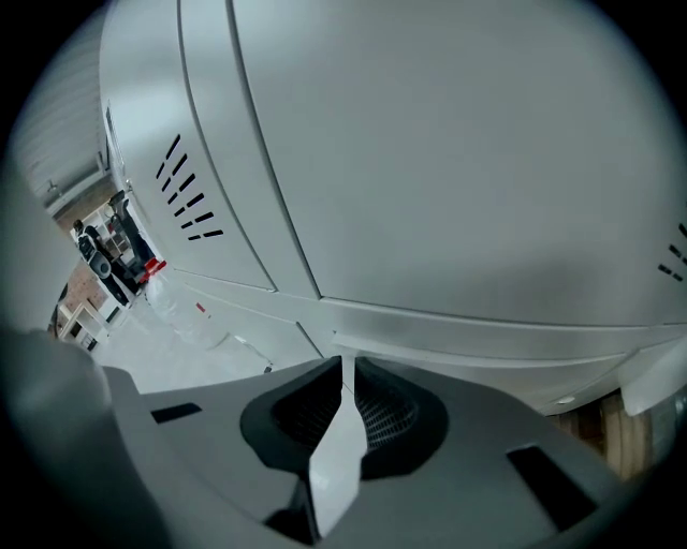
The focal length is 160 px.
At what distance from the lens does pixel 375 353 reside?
0.112 m

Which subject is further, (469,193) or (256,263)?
(256,263)

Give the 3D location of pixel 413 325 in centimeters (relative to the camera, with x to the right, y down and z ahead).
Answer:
(3.8, 2.8, 8.4)

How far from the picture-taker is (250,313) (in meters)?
0.159

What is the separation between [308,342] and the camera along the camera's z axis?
0.150 meters

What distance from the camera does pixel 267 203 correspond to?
6.2 cm

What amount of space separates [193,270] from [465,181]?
0.261 meters

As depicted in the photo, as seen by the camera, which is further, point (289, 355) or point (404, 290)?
point (289, 355)

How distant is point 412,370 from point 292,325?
10.1 cm

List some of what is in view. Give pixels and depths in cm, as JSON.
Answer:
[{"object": "locker door", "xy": [451, 161], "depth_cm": 3.4}]

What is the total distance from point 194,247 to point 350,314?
16.5 centimetres

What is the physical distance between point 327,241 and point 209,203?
0.076m

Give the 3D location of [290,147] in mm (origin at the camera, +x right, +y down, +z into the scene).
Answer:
(-19, -44, 45)

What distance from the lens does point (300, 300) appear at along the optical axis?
0.331 ft

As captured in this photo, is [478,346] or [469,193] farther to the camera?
[478,346]

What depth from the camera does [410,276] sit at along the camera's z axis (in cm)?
6.3

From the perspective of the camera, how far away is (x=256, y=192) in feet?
0.197

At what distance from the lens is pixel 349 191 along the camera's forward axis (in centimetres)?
5.0
